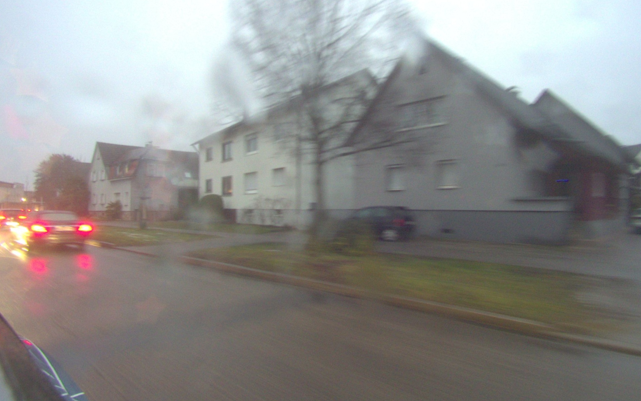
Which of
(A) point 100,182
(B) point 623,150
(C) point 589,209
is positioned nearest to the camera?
(C) point 589,209

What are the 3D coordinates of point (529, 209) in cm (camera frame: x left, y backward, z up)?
(-760, -1229, -32)

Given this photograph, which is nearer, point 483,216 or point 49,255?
point 49,255

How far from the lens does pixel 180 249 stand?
11.6 metres

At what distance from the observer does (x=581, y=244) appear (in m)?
11.6

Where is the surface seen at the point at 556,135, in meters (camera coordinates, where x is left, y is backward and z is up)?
(-10.26, -14.72, 2.73)

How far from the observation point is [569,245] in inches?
451

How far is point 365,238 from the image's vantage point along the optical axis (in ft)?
28.4

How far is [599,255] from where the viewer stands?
951 centimetres

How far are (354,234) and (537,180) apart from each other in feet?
34.7

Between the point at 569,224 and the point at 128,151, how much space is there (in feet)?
155

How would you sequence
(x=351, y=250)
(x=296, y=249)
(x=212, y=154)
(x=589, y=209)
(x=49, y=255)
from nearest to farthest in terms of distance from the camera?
(x=351, y=250) → (x=296, y=249) → (x=49, y=255) → (x=589, y=209) → (x=212, y=154)

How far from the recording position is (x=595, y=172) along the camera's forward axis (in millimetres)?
14503

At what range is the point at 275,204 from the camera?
21.5m

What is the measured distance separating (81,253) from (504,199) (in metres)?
15.3

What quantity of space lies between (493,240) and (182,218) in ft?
80.5

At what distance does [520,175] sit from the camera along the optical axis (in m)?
13.2

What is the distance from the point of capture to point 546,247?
1178 cm

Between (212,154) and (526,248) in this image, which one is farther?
(212,154)

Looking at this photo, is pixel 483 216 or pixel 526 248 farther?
pixel 483 216

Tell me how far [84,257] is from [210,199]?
15.2 metres

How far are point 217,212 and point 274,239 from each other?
12278 mm

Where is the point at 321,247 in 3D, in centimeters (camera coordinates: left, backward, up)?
(-3, -937, -127)
